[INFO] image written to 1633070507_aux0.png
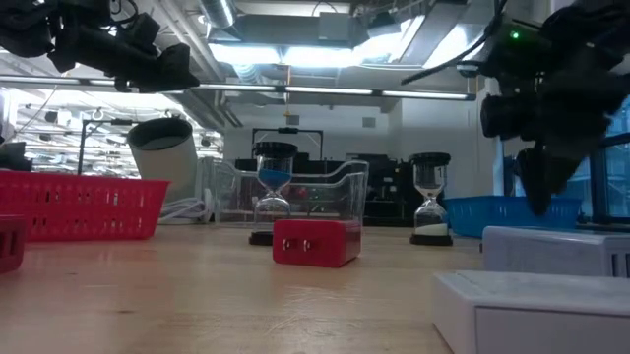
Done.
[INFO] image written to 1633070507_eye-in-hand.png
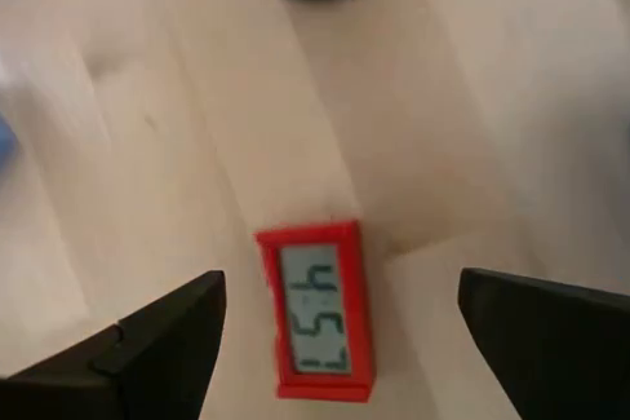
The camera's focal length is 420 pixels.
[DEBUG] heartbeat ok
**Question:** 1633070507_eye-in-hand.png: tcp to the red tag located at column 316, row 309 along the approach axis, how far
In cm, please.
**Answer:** 4.0

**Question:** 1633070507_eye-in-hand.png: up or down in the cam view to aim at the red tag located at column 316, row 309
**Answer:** down

